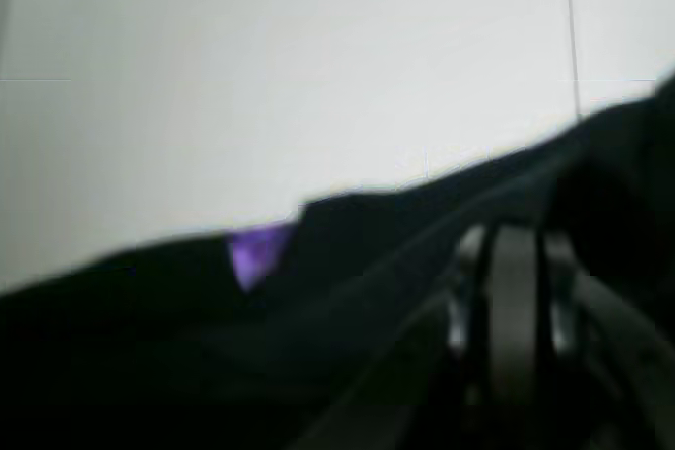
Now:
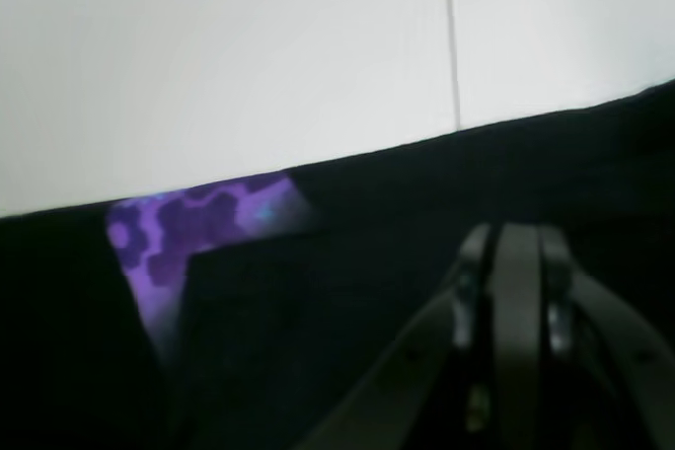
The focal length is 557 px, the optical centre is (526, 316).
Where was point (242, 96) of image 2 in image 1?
[393, 106]
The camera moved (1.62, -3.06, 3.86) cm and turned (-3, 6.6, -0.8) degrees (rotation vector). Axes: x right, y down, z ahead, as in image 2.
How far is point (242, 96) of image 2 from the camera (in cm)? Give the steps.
Same point in image 1: (393, 106)
Lens distortion: small
With the camera's turn undone = (393, 106) rotated by (3, -6.6, 0.8) degrees = (322, 61)
Parallax in x = 322 - 242 = 80 px
Pixels from centre = 322 - 526 = -204 px
Depth = (focal length * move right - pixels from centre * move ahead) / parallax = (557 * 1.62 - (-204) * 3.86) / 80 = (902.34 - (-787.44)) / 80 = 1689.78 / 80 = 21.1 cm
